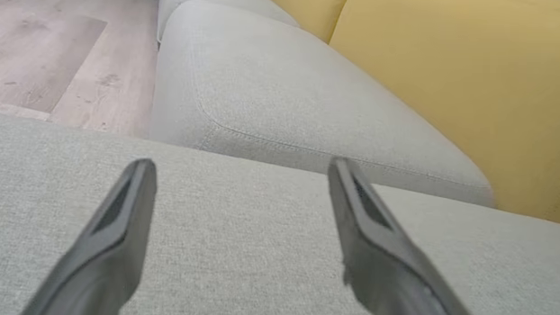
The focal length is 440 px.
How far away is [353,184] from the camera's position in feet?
0.323

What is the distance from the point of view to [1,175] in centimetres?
27.8

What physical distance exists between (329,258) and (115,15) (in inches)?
93.80

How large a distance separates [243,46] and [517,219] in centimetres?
61.4

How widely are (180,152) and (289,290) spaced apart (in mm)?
192

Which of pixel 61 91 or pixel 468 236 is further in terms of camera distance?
pixel 61 91

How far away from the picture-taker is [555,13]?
0.848m

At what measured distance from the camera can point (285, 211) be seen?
1.184 ft

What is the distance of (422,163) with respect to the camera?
732 mm

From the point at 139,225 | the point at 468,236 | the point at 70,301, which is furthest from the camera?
the point at 468,236

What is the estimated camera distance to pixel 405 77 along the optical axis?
1.185 m

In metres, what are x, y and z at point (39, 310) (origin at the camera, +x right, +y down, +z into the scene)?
(-0.036, 0.023, 0.063)

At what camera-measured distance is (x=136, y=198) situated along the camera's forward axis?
87 mm

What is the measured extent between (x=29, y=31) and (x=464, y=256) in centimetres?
180.7

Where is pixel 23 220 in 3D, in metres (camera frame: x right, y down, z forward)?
(-0.151, 0.038, 0.247)

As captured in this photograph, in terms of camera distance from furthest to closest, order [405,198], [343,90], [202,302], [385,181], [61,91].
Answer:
1. [61,91]
2. [343,90]
3. [385,181]
4. [405,198]
5. [202,302]

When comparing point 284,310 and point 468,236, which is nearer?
point 284,310

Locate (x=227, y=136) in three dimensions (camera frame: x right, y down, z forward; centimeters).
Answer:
(-7.4, -3.0, 61.0)

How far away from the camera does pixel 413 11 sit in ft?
4.025

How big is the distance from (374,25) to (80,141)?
1.206 m

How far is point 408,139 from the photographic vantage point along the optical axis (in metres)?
0.773

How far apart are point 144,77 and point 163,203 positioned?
55.21 inches

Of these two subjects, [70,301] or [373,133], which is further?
[373,133]
